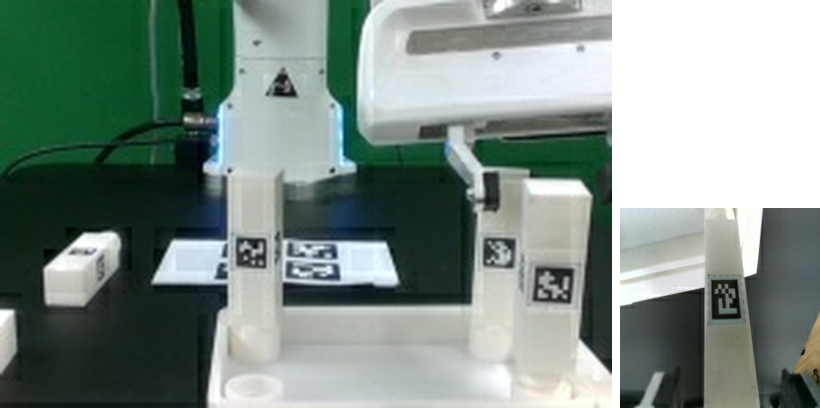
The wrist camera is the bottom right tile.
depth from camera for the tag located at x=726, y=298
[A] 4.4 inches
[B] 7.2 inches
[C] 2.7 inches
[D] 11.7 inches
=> A
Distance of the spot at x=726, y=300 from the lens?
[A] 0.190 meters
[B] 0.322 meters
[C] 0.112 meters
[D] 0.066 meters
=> C
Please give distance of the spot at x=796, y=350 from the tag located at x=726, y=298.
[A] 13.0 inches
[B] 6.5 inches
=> A
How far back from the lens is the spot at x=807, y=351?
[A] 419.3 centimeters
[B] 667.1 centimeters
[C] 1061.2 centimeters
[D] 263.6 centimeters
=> D
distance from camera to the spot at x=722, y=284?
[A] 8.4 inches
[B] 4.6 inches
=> B
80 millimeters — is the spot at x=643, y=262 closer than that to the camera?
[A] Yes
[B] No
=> B
